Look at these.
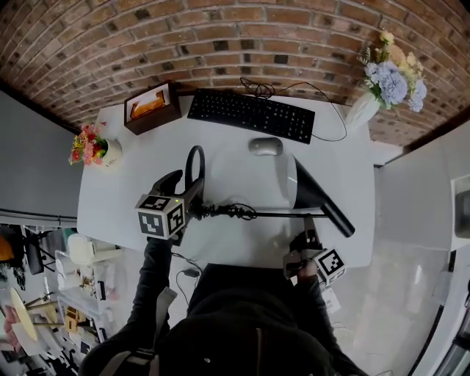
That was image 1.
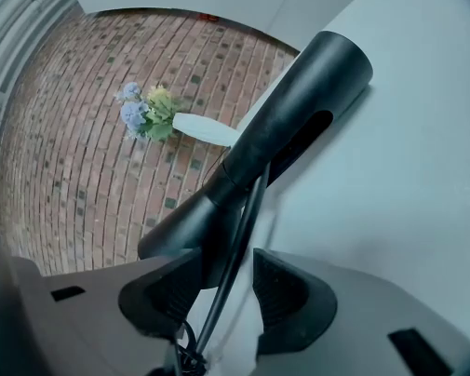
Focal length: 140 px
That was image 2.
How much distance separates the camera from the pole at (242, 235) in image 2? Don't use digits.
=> Four inches
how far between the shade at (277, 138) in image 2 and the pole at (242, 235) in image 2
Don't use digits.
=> Three inches
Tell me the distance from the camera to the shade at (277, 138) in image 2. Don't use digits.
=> Three inches
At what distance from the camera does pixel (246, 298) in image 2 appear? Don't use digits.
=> Five inches
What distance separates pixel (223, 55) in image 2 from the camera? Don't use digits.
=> Twenty inches
